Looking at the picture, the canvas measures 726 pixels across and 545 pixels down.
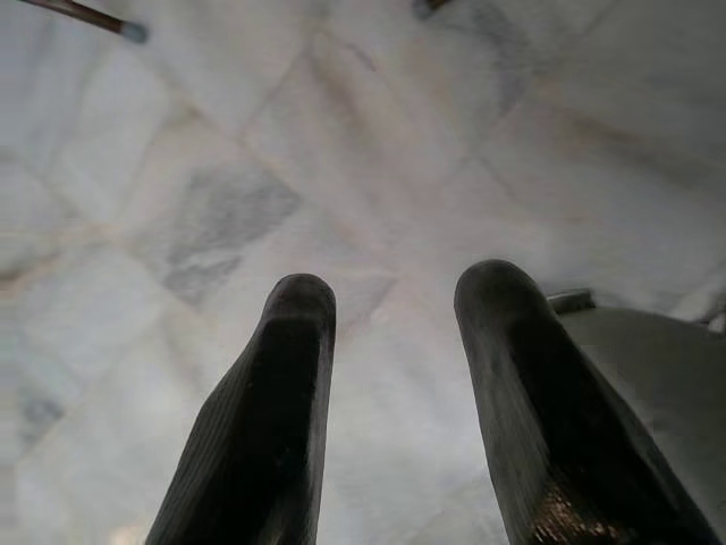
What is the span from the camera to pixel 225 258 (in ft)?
2.26

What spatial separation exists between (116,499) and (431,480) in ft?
1.77

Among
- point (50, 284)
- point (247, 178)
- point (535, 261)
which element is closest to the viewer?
point (535, 261)

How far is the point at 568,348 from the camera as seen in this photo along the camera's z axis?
7.1 cm

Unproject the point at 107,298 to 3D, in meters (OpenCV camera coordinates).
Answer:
(-0.428, 0.044, 0.760)

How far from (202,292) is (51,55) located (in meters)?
0.52

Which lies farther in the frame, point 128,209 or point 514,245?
point 128,209

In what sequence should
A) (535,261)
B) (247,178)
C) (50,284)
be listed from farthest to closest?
(50,284) > (247,178) > (535,261)

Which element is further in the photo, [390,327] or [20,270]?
[20,270]

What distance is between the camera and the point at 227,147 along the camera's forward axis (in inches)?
28.07

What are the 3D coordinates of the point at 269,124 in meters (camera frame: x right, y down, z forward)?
(-0.145, -0.219, 0.689)

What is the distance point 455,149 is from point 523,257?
171 millimetres

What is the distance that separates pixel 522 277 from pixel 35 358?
93.8cm

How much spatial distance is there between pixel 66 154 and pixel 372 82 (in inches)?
21.79

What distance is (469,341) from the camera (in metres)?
0.10

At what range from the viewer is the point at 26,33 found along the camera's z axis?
81.6 cm

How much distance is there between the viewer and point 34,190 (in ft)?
2.63

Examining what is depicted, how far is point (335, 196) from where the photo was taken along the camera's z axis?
2.122 ft

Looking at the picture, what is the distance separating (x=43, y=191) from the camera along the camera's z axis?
2.617ft

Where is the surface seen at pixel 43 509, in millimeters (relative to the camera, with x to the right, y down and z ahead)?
(-557, 410, 795)

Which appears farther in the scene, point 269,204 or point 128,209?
point 128,209

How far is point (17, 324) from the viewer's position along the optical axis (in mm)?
799

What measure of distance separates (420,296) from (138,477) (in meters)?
0.56
